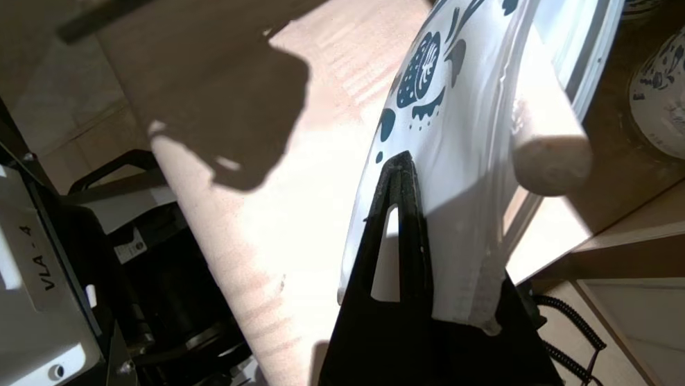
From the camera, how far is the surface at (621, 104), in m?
0.261 metres, roughly.
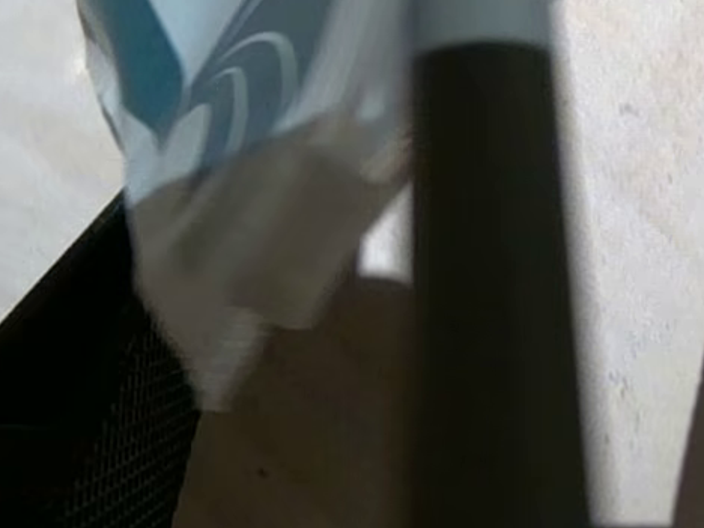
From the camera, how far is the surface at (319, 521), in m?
0.149 metres, roughly.
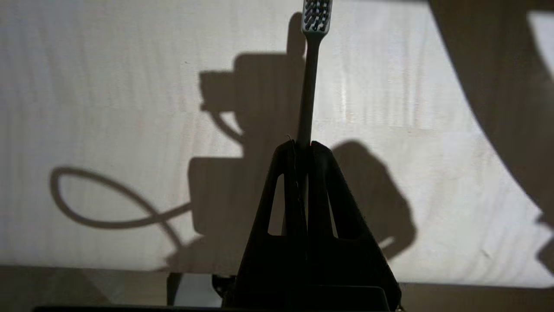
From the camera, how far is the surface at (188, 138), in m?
0.177 metres, roughly.
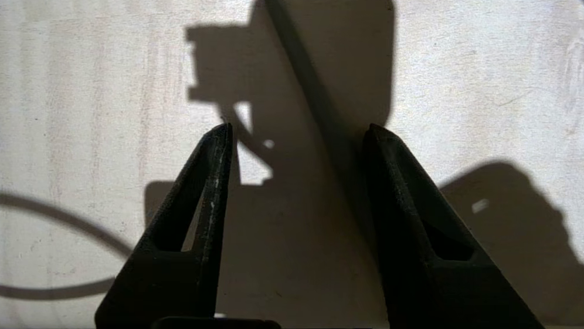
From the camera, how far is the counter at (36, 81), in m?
0.124 metres, roughly.
